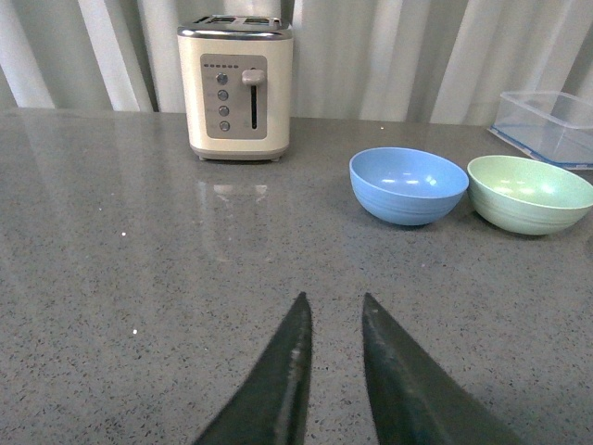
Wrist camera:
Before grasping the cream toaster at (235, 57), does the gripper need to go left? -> Yep.
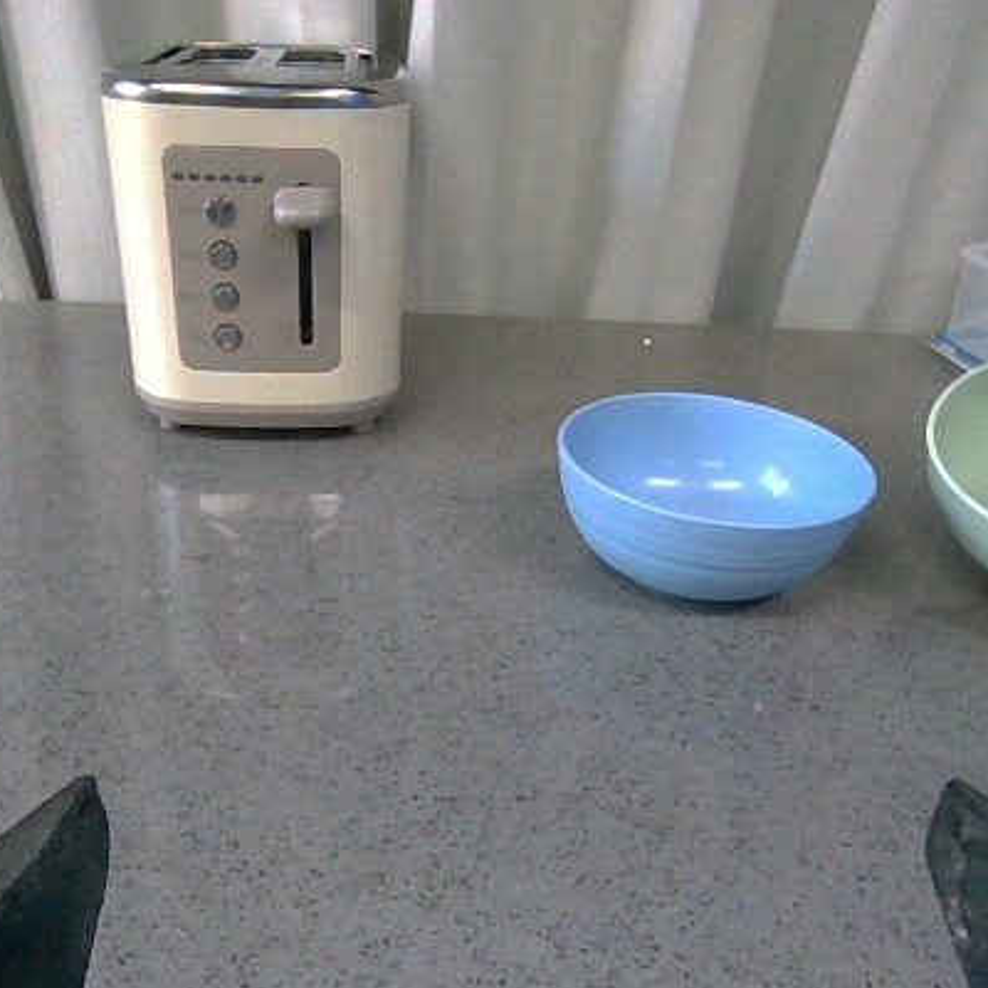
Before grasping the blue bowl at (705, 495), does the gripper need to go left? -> Nope.
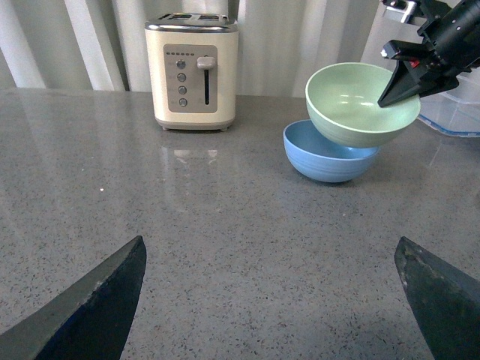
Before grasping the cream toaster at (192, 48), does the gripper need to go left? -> Yep.
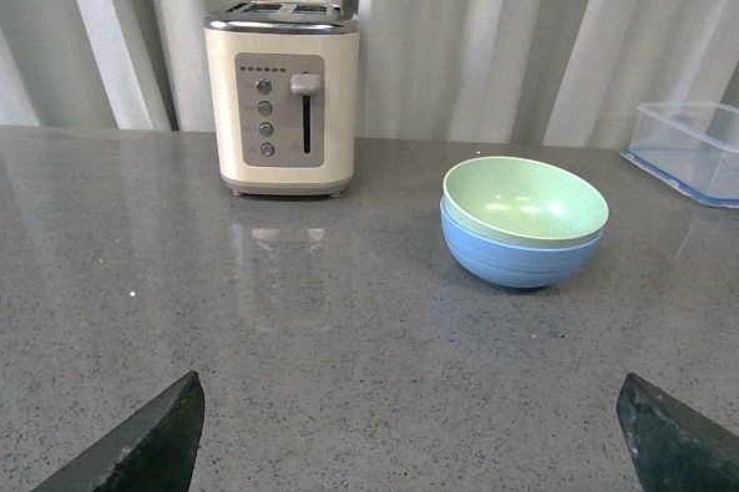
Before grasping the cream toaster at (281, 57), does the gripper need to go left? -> Yep.
